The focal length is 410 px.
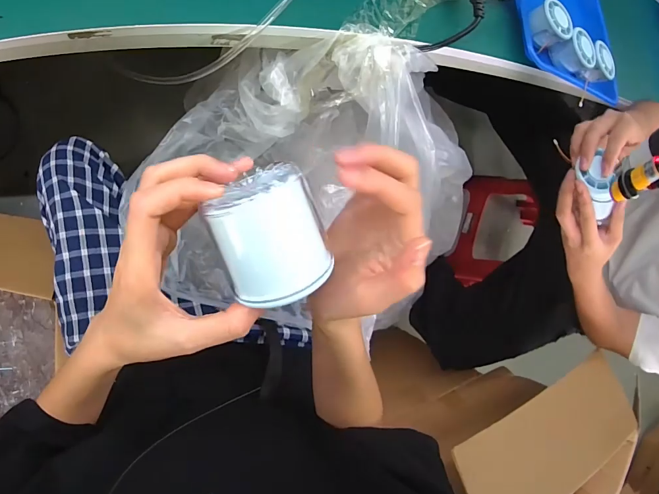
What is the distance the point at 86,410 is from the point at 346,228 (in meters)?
0.263

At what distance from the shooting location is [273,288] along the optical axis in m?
0.205

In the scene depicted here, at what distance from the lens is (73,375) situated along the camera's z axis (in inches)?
9.61

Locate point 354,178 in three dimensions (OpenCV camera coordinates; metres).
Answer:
(0.013, -0.033, 0.199)

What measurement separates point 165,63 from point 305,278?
963mm

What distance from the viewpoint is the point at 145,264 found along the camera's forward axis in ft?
0.607

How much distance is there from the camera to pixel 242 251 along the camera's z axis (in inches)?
7.71

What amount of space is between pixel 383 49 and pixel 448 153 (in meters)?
0.189

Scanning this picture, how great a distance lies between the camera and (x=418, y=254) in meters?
0.203

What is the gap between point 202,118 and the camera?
0.450 m

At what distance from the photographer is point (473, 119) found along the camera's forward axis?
4.484 feet

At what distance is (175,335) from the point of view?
0.209 m

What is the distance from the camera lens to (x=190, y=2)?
327mm

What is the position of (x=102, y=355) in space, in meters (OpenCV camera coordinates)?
(-0.141, 0.074, 0.225)

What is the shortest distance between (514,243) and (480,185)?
32.9 cm

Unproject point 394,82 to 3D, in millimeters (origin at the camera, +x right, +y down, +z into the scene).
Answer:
(80, -177, 423)
